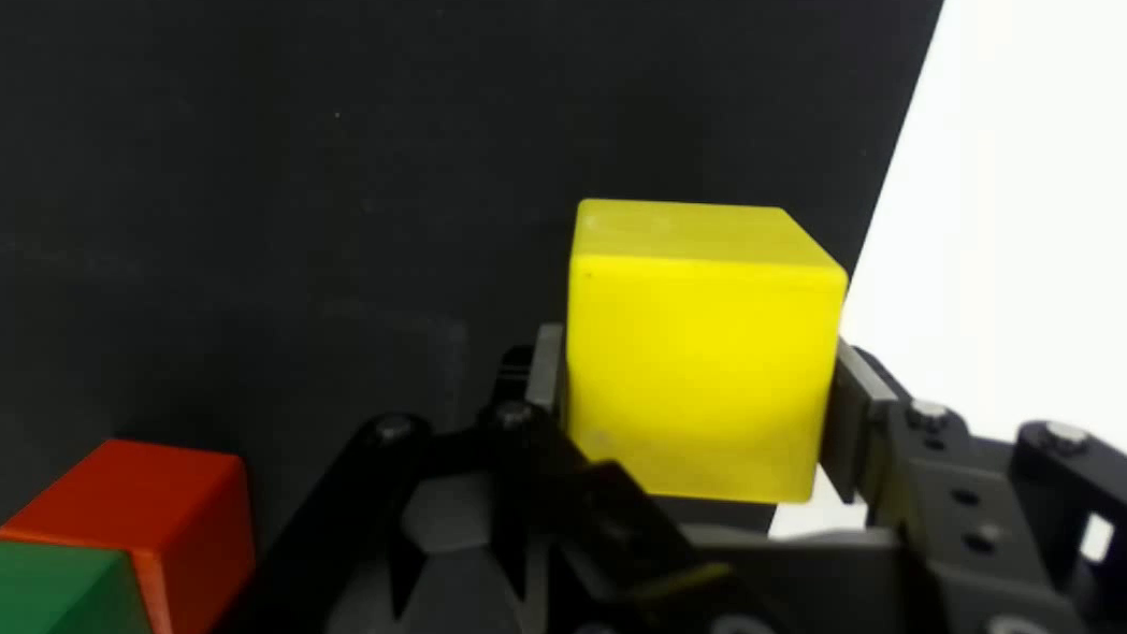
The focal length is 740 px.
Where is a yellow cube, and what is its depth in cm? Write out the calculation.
Pixel: (707, 285)
Edge pixels: (567, 341), (834, 360)
Apparent size = sqrt((834 - 567)^2 + (360 - 341)^2) = 268 px
Real size: about 5.2 cm
Distance = focal length * real size / apparent size = 740 * 5.2 / 268 = 14.4 cm
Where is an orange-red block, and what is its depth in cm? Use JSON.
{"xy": [148, 500], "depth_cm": 22.4}
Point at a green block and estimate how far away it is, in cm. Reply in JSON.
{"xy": [15, 602], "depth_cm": 18.4}
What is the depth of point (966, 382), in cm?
21.1
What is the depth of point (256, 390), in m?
0.24
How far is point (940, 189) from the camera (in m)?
0.19
